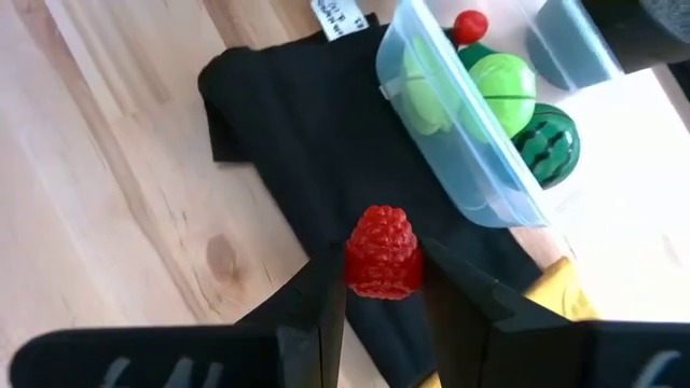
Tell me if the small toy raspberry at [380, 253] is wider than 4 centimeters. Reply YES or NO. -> NO
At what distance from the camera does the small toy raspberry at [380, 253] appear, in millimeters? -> Approximately 96 millimeters
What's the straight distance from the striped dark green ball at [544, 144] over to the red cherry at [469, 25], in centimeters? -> Approximately 10.7 centimeters
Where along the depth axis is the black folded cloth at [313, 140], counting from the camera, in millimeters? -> Approximately 226 millimeters
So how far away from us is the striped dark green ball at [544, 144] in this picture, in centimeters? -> Approximately 22.3 centimeters
